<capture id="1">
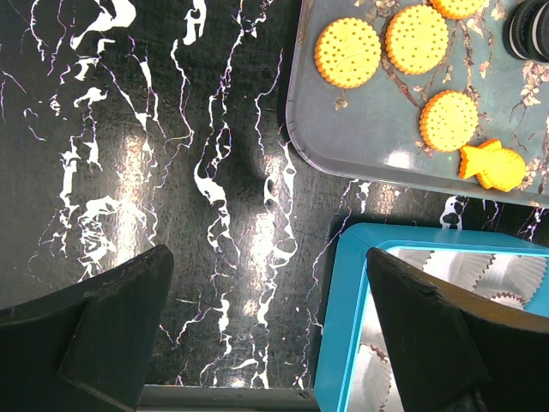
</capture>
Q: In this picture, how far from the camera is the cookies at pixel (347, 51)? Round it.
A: approx. 24cm
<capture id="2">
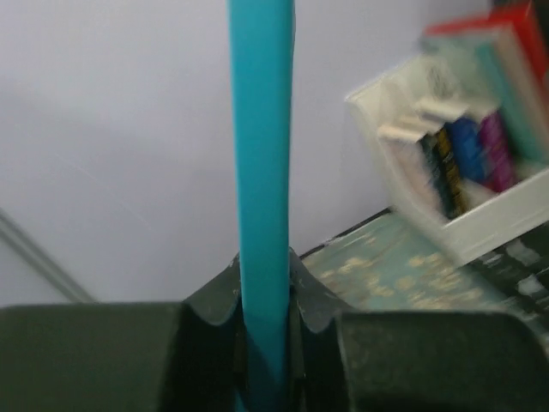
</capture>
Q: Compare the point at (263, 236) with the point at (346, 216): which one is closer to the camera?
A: the point at (263, 236)
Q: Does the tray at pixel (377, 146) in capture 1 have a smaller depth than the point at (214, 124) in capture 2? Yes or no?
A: yes
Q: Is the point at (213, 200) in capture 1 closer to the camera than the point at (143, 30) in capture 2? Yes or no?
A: yes
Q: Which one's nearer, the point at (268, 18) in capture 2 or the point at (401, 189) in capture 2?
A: the point at (268, 18) in capture 2
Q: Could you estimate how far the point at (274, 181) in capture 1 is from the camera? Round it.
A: approx. 27cm
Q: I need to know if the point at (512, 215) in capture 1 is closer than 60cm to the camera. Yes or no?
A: yes
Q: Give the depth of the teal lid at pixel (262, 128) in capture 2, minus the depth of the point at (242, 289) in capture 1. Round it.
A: -21cm
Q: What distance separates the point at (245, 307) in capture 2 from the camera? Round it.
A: approx. 8cm
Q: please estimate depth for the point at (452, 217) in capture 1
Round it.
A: approx. 30cm
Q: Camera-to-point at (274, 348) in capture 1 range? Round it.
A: approx. 30cm
